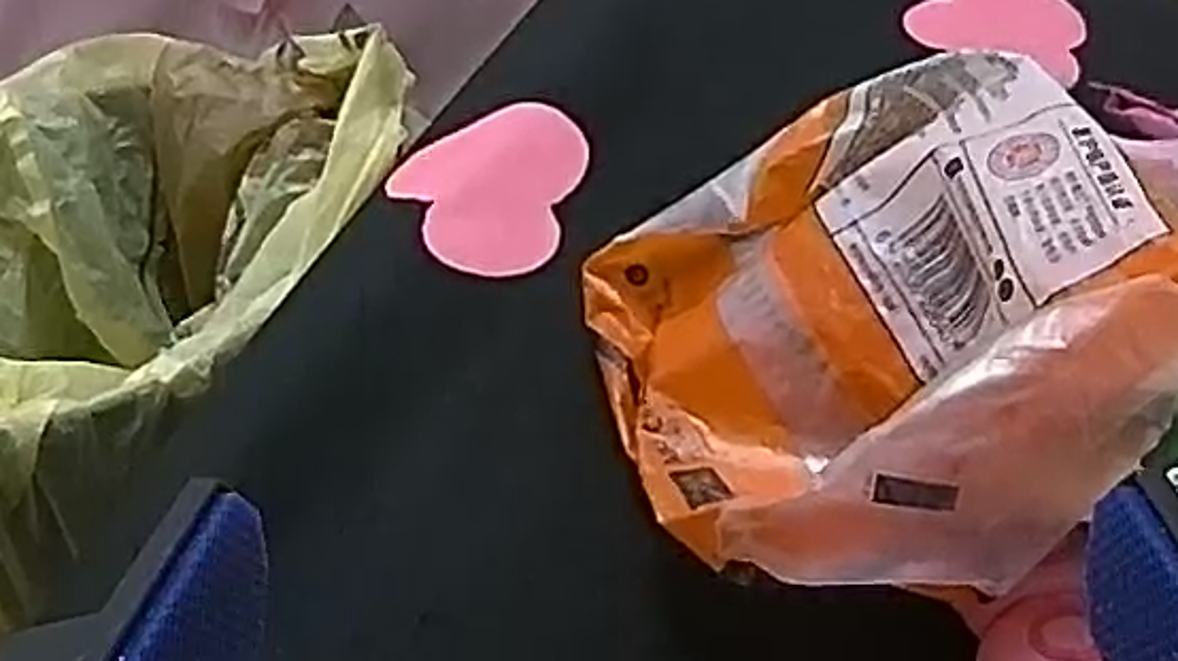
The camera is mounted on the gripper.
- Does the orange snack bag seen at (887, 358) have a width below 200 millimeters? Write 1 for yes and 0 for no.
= 1
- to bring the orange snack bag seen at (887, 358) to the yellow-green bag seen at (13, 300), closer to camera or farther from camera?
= farther
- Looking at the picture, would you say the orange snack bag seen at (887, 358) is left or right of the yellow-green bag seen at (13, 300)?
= right
